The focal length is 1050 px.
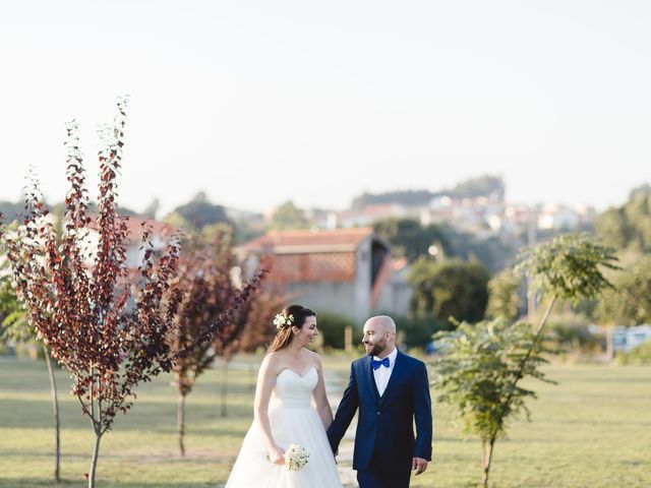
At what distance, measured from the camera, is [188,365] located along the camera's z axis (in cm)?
1759

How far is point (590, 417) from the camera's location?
25031mm

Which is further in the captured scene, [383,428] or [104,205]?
[104,205]

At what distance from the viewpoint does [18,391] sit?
31781mm

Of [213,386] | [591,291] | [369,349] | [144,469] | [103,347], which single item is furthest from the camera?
[213,386]

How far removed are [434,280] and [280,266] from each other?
11.9 metres

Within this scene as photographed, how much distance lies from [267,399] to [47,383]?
29282 mm

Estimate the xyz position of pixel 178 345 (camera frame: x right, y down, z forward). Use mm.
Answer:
(-2387, 1643, 17031)

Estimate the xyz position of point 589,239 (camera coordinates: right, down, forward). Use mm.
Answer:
(3376, -59, 13414)

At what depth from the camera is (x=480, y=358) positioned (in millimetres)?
13273

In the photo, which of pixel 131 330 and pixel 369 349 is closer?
pixel 369 349

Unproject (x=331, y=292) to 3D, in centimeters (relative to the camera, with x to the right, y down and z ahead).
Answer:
(37, 316, 6850)

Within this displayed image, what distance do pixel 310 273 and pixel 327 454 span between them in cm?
6064

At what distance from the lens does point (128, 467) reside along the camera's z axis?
1616 centimetres

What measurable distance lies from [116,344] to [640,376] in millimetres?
34756

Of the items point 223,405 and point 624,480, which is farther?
point 223,405

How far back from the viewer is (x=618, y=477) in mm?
15141

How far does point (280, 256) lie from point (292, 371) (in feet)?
205

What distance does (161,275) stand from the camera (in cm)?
1104

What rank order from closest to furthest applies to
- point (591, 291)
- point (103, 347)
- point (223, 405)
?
point (103, 347) < point (591, 291) < point (223, 405)

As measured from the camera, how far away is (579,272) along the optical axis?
43.7ft

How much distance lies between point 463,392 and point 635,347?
4637 cm

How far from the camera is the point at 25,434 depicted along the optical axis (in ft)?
67.2
